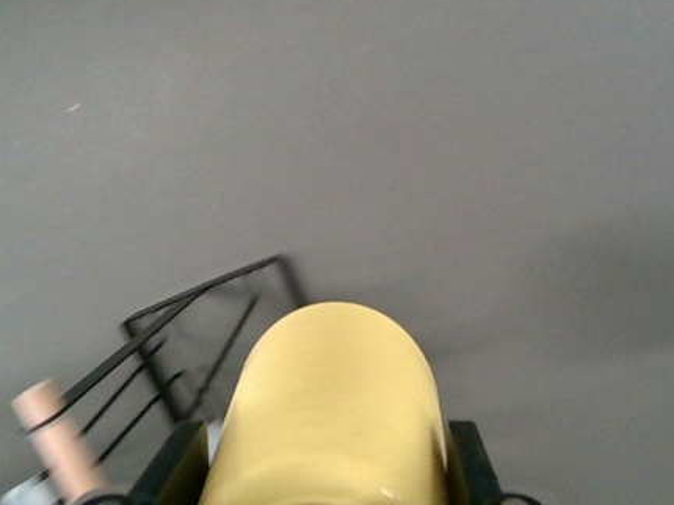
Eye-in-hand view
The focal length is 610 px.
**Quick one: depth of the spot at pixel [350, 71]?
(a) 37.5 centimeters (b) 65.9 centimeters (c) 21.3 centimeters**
(a)

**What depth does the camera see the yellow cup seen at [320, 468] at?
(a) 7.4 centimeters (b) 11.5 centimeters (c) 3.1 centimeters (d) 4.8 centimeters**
(b)

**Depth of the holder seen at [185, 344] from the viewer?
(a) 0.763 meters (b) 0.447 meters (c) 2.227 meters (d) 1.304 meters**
(b)

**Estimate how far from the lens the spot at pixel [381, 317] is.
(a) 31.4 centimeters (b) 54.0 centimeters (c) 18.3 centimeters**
(c)

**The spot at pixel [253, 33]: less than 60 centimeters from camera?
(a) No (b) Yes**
(b)

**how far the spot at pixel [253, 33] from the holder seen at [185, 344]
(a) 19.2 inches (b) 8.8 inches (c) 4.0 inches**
(b)

